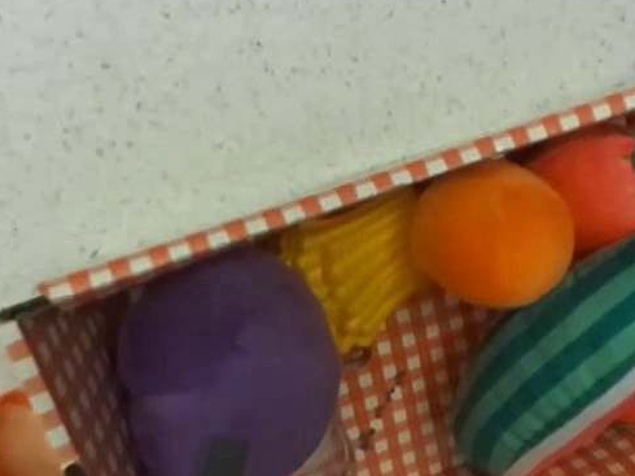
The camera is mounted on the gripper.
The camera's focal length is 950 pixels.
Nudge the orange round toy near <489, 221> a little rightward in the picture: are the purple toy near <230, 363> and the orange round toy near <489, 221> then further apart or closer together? further apart
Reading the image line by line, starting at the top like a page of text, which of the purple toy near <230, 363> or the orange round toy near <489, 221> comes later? the purple toy
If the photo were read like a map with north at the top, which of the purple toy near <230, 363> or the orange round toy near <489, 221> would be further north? the orange round toy
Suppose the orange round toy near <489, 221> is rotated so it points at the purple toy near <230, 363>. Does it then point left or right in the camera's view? left
